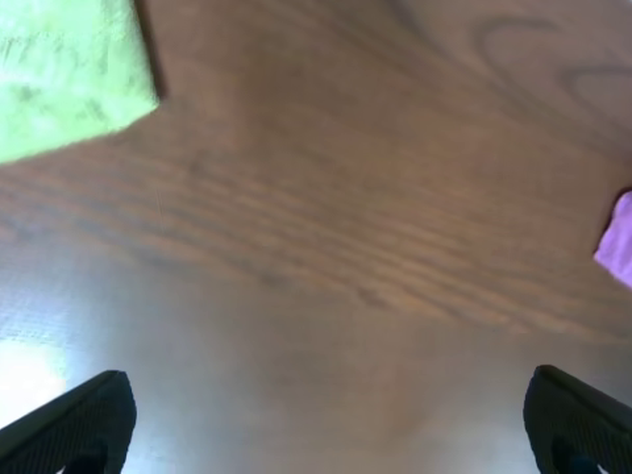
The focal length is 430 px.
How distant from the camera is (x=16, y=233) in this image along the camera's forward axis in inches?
10.54

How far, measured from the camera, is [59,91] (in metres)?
0.25

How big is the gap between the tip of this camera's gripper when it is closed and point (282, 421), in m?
0.27

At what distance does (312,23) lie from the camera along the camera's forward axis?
317mm

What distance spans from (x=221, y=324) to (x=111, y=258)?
0.292 feet

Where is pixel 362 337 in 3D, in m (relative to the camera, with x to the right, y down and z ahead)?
(0.039, 0.084, 0.355)

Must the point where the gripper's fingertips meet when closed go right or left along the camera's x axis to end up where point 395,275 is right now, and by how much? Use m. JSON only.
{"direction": "right", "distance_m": 0.067}

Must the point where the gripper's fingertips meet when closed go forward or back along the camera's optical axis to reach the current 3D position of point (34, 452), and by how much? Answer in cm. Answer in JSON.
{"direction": "back", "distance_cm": 2.8}

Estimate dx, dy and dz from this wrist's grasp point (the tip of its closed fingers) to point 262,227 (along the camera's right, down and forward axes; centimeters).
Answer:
(-4.0, -4.1, 22.4)

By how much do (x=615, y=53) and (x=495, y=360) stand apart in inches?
12.97

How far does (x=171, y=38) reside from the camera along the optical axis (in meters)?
0.29

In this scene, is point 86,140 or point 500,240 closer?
point 86,140

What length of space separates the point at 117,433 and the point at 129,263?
21.9 cm

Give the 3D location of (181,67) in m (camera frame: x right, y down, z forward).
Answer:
(-0.091, -0.115, 0.290)

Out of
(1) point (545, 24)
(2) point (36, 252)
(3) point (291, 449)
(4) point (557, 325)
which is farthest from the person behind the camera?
(4) point (557, 325)

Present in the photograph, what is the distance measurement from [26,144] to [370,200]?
0.24 metres

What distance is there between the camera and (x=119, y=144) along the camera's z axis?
0.28m

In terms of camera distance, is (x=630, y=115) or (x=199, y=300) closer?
(x=199, y=300)

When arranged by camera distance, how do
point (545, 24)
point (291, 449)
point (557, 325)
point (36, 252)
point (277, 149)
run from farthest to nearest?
point (557, 325) → point (545, 24) → point (291, 449) → point (277, 149) → point (36, 252)

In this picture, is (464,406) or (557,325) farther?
(557,325)

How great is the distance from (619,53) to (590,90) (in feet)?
0.18

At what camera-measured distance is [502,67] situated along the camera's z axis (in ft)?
1.24

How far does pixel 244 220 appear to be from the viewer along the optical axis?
1.030 feet

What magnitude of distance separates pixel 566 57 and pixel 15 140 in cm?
45.7

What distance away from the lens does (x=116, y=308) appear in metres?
0.29

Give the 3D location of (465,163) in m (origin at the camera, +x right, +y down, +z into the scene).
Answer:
(0.131, -0.064, 0.373)

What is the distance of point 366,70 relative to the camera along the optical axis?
0.34 metres
